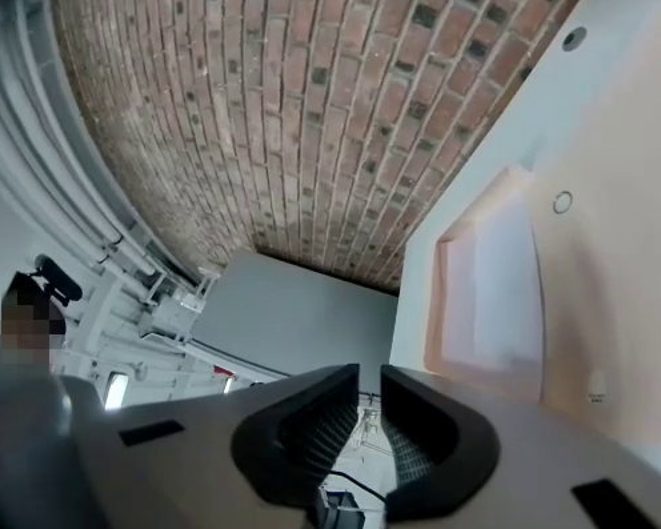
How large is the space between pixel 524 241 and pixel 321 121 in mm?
520

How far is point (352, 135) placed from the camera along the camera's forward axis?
0.474 m

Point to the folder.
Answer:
(660,243)

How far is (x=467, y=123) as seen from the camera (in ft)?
1.110

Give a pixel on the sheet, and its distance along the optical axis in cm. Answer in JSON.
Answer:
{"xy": [507, 288], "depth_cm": 20.0}

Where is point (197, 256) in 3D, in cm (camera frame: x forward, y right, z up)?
(161.8, -113.2, 7.2)

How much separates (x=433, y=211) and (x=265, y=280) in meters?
0.796

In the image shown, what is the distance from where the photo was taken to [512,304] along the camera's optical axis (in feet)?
0.600

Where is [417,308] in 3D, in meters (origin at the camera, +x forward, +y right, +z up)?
(0.476, 0.222, -0.114)

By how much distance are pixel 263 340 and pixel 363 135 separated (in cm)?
83.7

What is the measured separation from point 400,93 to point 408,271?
0.506 meters

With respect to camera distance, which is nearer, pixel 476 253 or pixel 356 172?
pixel 476 253

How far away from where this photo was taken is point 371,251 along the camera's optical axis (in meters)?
0.866

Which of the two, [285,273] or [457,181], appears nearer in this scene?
[457,181]

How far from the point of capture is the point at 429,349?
0.865 feet

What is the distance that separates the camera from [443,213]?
48.5 cm

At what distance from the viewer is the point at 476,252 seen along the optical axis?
0.288 metres

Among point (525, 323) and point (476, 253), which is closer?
point (525, 323)

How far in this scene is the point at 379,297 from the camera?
3.292 ft
